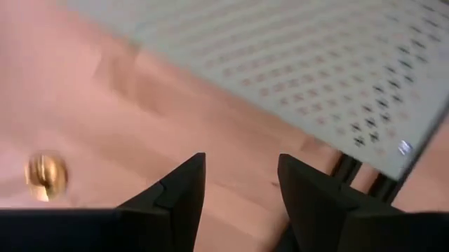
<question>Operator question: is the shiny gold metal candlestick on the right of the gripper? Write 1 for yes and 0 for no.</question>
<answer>0</answer>
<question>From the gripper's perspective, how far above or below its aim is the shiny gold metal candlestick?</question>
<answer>130 millimetres down</answer>
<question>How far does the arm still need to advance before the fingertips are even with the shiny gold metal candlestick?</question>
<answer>200 millimetres</answer>
